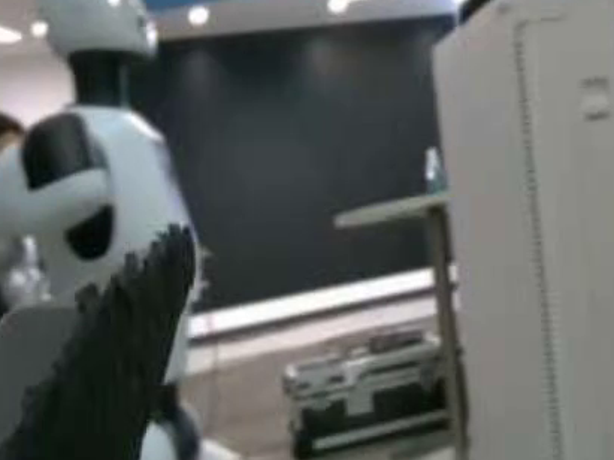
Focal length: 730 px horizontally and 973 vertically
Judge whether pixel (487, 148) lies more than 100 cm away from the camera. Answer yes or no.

yes

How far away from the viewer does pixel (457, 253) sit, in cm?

I'd estimate 210.8 cm.

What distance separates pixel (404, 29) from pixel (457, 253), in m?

4.223 m or so.

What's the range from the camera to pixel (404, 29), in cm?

About 610.4 cm from the camera.

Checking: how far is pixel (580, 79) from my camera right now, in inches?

Roughly 65.8 in.

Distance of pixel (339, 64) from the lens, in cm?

Its depth is about 612.0 cm.

